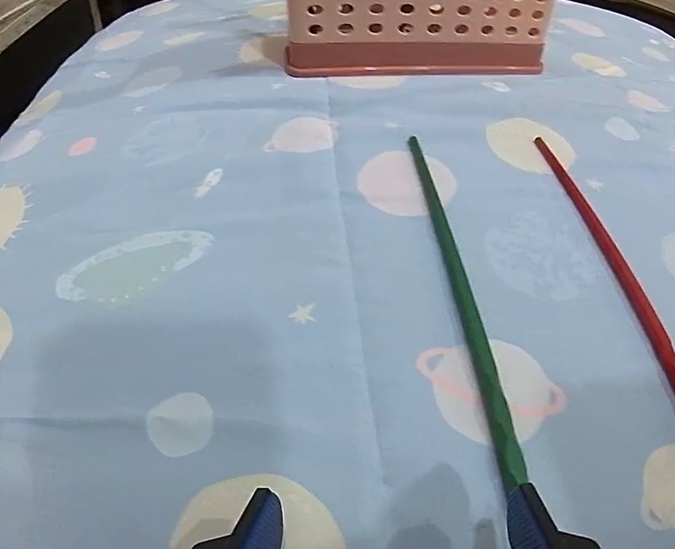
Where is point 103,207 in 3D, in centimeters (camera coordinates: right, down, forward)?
(-12.1, -3.9, 23.3)

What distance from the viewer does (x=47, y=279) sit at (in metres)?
0.203

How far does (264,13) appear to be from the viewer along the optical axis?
0.415m

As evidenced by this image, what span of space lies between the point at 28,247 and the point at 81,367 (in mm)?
93

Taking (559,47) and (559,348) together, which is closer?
(559,348)

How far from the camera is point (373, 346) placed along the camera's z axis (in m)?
0.172

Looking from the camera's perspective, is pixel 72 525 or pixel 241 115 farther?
pixel 241 115

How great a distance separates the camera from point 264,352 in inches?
6.79

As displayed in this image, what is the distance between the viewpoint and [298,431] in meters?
0.152

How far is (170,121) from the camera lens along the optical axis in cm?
28.3

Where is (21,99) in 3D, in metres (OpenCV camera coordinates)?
(-0.410, -0.245, 0.511)

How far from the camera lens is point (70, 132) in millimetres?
293

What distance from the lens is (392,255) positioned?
201 millimetres

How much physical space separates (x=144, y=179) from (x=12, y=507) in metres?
0.171

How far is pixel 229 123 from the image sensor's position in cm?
27.5

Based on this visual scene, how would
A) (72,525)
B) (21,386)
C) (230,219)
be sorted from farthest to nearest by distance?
(230,219)
(21,386)
(72,525)

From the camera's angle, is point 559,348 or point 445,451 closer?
point 445,451

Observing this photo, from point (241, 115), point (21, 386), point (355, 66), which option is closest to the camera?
point (21, 386)

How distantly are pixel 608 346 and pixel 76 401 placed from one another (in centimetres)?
20.6

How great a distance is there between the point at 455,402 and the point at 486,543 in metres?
0.049

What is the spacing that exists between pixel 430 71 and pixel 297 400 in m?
0.247

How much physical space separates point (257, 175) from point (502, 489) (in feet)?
0.591

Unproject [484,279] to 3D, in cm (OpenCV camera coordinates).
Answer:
(5.8, 0.1, 19.1)
